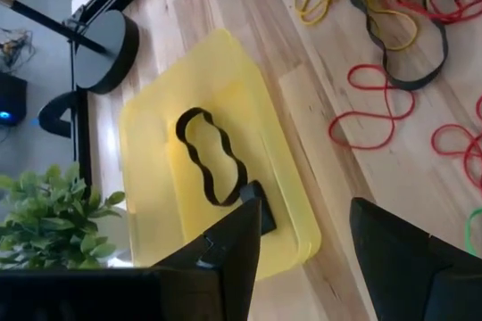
gripper lateral delta to the translucent yellow bin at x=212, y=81 - left by 10 cm
the translucent yellow bin up/down offset (gripper frame) - up by 3 cm
approach-axis distance from the gripper tips to the translucent yellow bin - 28 cm
